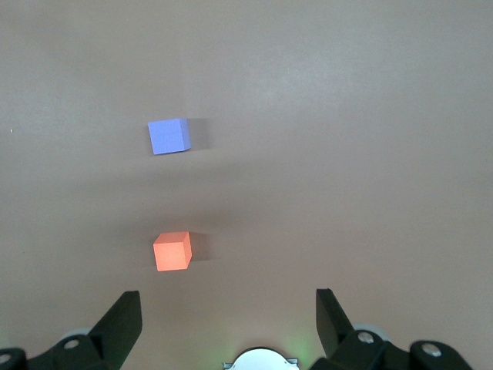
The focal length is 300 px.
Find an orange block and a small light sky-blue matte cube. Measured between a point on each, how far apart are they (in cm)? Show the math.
Orange block: at (172, 246), depth ~ 60.9 cm
Small light sky-blue matte cube: at (170, 136), depth ~ 55.5 cm
Gap in the image plane ~ 21.5 cm
Depth gap = 60.9 - 55.5 = 5.4 cm
Straight-line distance = sqrt(gap in the image plane**2 + depth gap**2) = sqrt(21.5**2 + 5.4**2) = 22.2 cm
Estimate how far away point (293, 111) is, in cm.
59.9
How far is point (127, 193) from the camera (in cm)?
64.5
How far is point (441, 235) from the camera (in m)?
0.650
